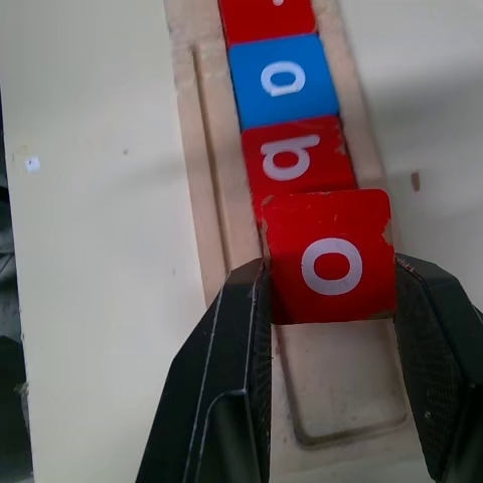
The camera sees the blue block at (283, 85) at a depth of 13.1 cm.
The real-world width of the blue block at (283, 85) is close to 3.2 cm.
